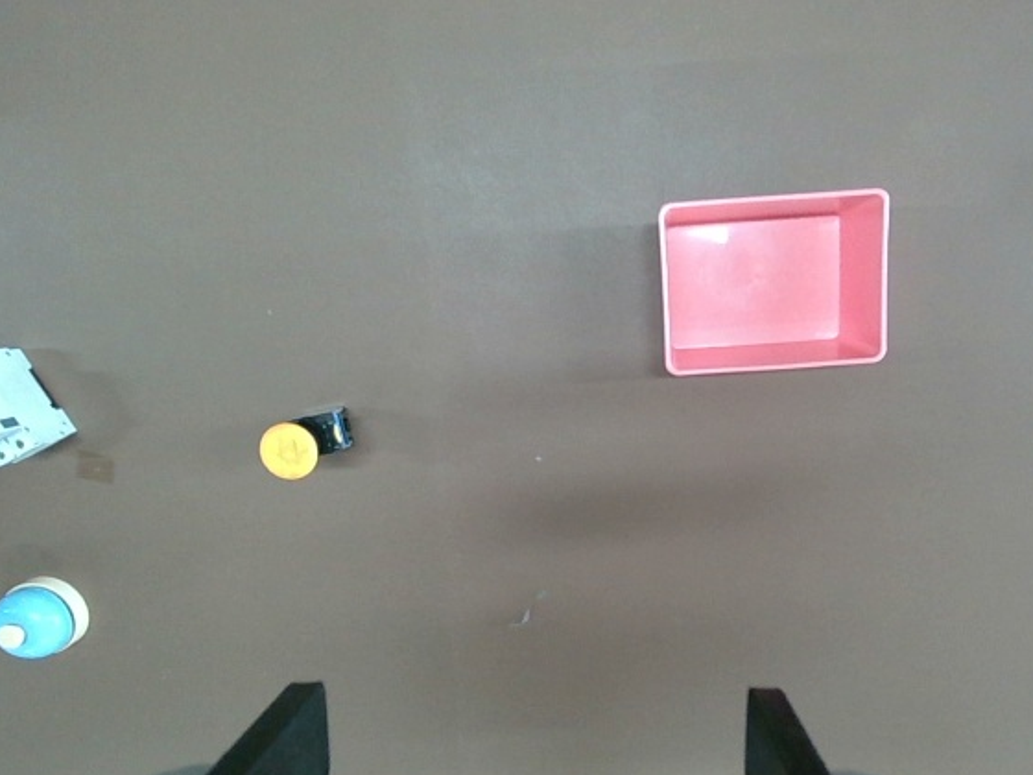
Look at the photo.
Operator: Distance of the yellow button @ column 288, row 453 from the lens?
A. 6.4 in
B. 18.8 in
C. 3.8 in
D. 11.0 in
Robot: B
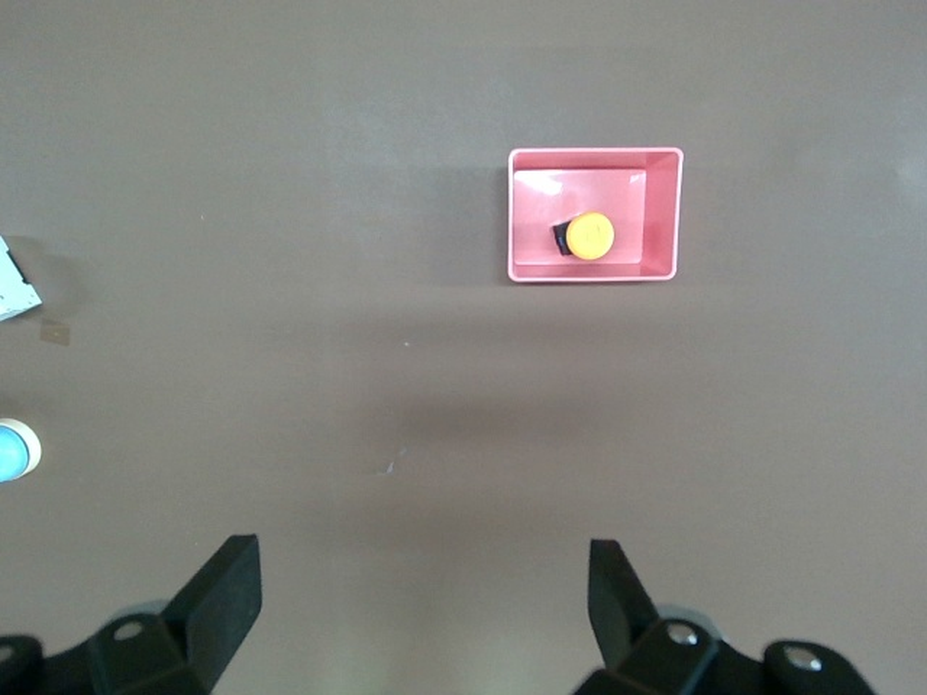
Operator: Distance of the yellow button @ column 590, row 232 from the lens?
A. 8.5 in
B. 18.1 in
C. 4.0 in
D. 1.9 in
Robot: B
